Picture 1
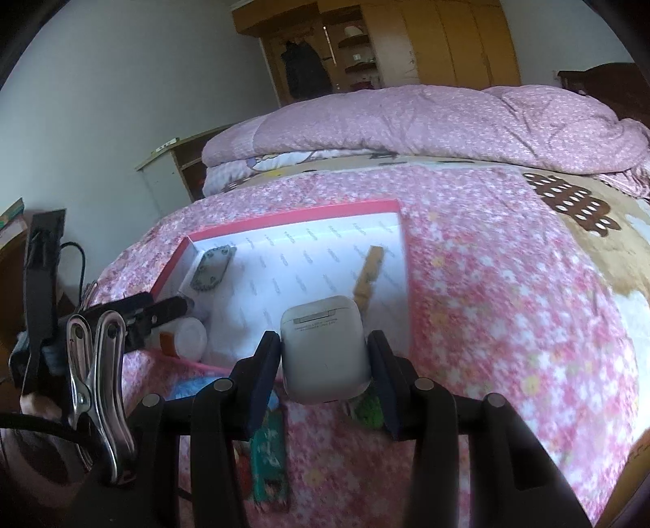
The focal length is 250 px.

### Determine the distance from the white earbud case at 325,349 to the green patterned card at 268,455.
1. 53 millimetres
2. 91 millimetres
2.

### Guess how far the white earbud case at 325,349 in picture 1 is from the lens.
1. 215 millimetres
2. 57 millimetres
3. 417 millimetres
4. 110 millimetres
4.

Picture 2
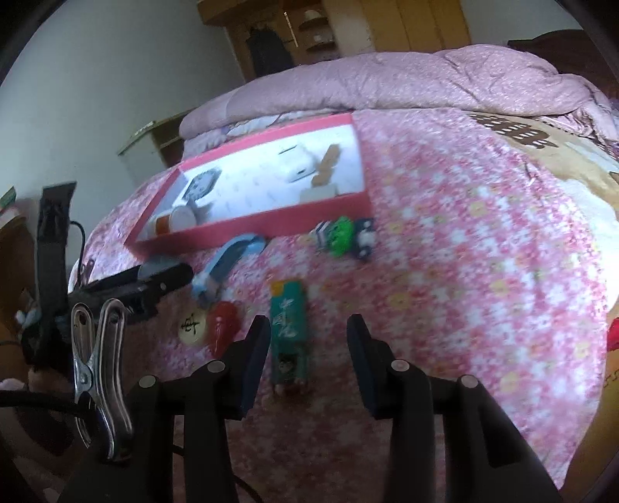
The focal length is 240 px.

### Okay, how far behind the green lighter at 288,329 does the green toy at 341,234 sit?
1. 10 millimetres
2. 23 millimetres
2.

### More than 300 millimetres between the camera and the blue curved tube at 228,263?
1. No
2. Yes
1.

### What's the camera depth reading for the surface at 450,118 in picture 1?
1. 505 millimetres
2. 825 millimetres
1.

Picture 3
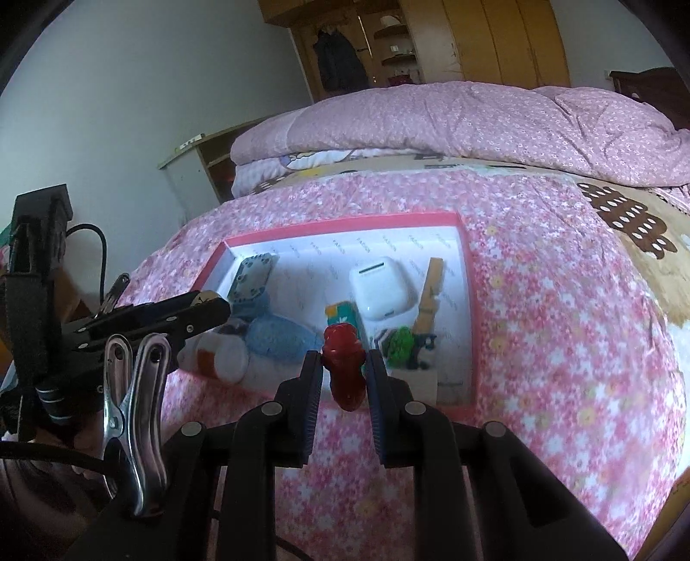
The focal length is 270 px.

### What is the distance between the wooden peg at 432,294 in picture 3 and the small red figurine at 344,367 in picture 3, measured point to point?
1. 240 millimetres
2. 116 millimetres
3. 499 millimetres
2.

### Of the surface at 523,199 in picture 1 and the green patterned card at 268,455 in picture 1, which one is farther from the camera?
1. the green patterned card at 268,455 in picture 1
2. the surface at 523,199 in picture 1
2.

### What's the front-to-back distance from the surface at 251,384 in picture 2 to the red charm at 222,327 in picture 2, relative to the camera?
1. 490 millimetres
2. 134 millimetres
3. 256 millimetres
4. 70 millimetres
4.

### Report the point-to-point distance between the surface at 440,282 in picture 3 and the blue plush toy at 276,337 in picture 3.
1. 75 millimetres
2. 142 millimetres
2.

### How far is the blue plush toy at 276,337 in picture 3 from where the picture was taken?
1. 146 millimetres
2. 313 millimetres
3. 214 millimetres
3.

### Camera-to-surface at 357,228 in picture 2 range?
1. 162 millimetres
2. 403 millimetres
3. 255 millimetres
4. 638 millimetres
1.

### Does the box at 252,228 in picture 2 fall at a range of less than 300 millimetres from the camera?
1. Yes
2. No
1.

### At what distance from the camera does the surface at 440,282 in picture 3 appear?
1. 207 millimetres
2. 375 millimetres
1.

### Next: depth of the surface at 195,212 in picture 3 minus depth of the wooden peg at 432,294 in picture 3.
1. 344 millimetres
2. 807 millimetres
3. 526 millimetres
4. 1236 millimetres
4.

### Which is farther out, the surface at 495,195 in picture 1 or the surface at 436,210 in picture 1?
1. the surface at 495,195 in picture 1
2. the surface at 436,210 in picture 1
1.

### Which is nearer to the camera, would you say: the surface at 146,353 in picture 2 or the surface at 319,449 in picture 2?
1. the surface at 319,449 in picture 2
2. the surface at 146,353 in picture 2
1.

